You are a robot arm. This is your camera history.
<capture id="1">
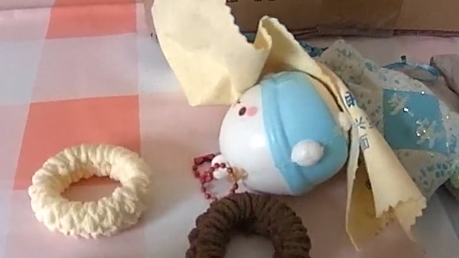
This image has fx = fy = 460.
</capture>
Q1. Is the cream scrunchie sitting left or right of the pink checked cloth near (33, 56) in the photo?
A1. right

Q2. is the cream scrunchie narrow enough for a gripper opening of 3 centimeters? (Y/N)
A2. N

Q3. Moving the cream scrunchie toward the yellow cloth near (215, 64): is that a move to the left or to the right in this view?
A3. right

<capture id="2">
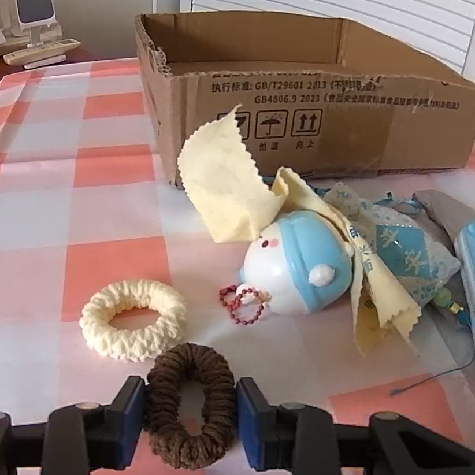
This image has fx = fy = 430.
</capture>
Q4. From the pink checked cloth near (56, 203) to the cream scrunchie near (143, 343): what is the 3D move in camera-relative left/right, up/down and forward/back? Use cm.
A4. right: 6.6 centimeters, then down: 7.7 centimeters, then back: 8.5 centimeters

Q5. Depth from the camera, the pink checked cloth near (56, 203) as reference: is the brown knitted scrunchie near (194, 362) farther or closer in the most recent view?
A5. closer

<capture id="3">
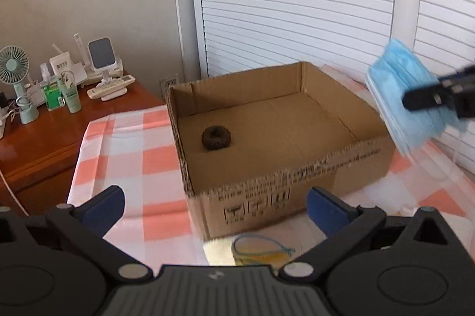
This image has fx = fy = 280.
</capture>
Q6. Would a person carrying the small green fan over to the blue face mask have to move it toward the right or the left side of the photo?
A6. right

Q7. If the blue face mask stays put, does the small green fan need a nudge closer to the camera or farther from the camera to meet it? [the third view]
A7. closer

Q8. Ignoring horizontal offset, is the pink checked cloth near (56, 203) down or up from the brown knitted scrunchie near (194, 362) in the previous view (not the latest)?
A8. up

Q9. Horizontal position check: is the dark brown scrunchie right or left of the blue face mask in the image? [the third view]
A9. left

